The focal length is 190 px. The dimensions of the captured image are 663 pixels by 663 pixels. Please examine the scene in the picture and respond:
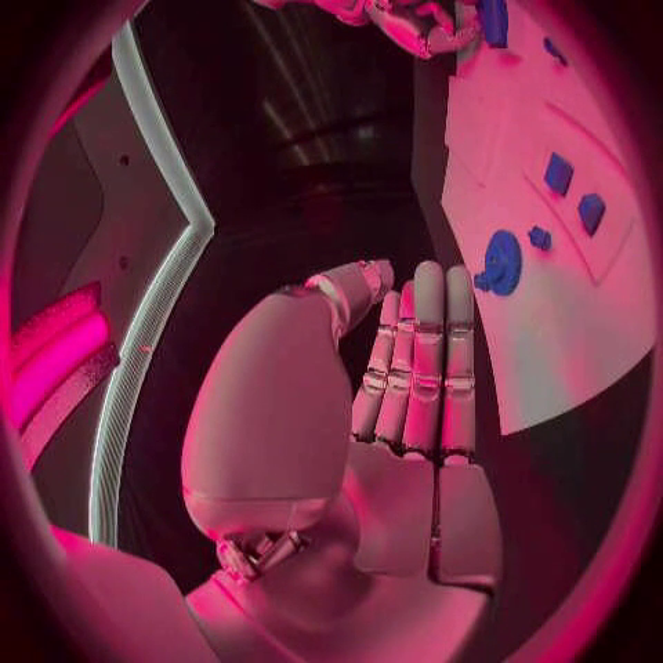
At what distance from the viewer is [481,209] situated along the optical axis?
0.20m

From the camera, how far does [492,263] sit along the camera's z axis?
16.9 cm
